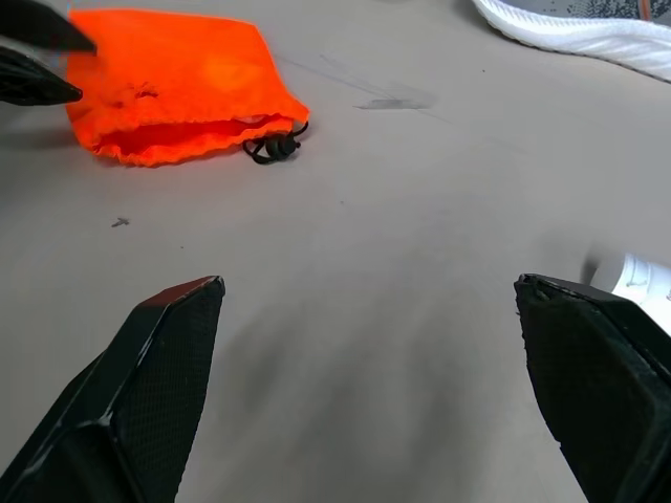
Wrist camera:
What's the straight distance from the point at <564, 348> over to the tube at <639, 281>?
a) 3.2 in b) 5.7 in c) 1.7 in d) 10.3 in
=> b) 5.7 in
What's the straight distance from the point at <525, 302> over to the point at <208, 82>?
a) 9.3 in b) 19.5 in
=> a) 9.3 in
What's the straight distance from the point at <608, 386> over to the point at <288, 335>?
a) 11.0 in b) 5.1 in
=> b) 5.1 in
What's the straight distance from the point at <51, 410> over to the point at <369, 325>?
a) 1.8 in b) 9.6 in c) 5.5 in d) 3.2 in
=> c) 5.5 in
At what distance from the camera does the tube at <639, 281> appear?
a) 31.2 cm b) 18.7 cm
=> b) 18.7 cm
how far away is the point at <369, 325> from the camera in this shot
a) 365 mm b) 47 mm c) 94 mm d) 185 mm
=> d) 185 mm
